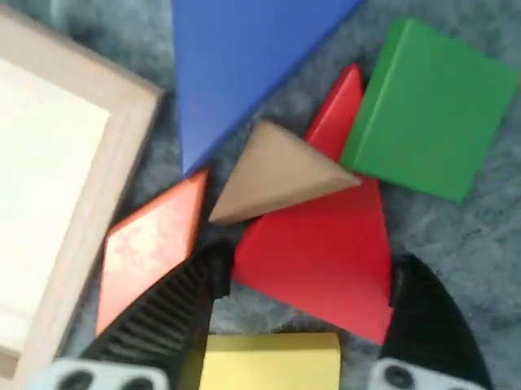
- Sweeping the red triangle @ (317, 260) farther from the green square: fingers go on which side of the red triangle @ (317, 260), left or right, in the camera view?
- Right.
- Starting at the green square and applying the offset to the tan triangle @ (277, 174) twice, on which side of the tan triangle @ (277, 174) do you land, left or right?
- Left.
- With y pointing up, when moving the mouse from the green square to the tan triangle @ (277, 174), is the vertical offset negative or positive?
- Negative.
